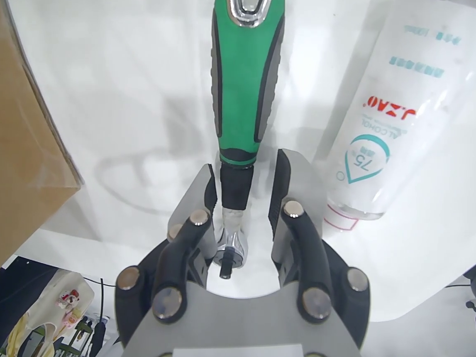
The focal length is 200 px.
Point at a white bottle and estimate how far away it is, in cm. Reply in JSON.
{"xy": [441, 33], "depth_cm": 5.9}
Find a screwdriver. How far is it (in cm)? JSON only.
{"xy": [247, 20], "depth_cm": 7.3}
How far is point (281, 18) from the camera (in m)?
0.076
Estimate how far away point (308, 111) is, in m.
0.111
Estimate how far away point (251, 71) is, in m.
0.083
